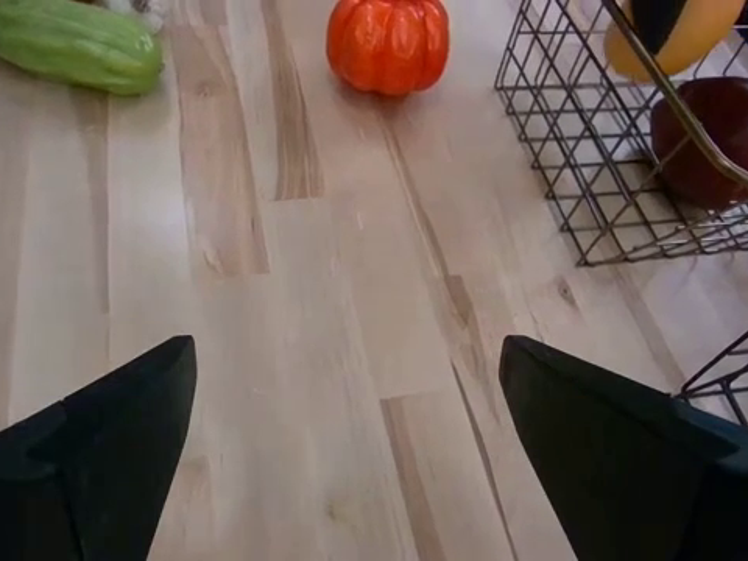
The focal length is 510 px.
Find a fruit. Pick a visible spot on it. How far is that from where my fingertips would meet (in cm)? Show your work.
Where the fingertips would meet: at (363, 363), depth ≈ 10.9 cm
Fruit: at (387, 33), depth ≈ 30.9 cm
Ahead = object depth − fingertip depth = 30.9 − 10.9 = 20.0 cm
Right of the fingertips ≈ 3.4 cm
Down from the fingertips ≈ -16.7 cm
Straight-line distance = √(ahead² + right² + down²) = √(20.0² + 3.4² + (-16.7)²) = 26.3 cm
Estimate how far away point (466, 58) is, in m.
0.392
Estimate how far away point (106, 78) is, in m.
0.316
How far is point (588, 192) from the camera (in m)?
0.337
